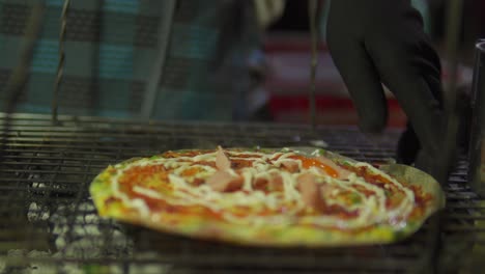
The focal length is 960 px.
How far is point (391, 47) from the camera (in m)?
0.595
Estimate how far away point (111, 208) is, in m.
0.530
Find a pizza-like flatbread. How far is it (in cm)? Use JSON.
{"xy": [267, 196], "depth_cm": 55.5}
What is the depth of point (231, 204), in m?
0.543
